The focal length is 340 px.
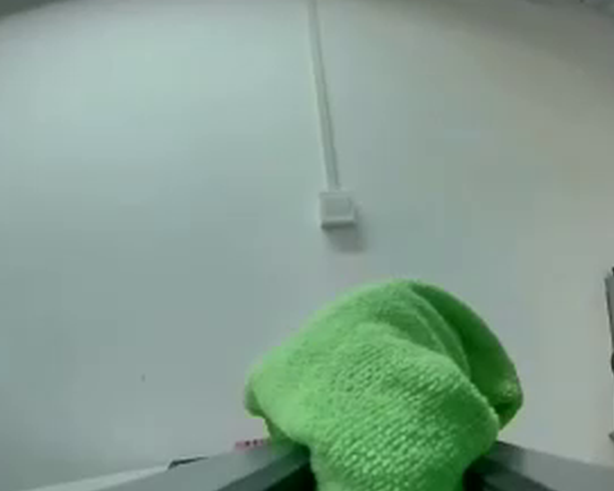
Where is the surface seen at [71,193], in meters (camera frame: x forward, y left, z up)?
(0.767, 0.566, 0.129)

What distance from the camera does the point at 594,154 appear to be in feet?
3.31

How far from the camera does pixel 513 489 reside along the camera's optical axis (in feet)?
0.20

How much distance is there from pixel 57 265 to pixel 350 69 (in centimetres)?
90.5

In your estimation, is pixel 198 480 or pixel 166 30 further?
pixel 166 30

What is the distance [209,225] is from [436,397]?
30.10 inches

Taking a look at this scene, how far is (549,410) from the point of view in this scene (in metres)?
0.80

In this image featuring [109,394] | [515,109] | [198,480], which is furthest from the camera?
[515,109]

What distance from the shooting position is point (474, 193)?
0.90 meters

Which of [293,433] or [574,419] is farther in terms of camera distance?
[574,419]

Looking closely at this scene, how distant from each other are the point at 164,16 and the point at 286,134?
0.53 metres

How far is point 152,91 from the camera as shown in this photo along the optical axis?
842 mm

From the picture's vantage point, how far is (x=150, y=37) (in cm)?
87.5

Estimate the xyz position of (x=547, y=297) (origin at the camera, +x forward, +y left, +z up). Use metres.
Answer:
(0.869, -0.725, -0.153)

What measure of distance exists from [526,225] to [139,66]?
1195 millimetres

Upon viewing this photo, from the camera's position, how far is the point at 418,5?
1030 millimetres

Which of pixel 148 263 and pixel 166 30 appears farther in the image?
pixel 166 30

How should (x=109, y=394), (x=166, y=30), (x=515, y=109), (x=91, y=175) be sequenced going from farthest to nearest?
(x=515, y=109) > (x=166, y=30) > (x=91, y=175) > (x=109, y=394)

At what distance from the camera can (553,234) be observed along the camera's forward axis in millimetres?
915

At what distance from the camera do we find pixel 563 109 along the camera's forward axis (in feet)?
3.37

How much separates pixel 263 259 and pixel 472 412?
0.73 meters

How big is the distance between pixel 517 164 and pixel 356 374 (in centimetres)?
111.6

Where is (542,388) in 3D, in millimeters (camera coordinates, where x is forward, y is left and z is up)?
(813, -693, -428)
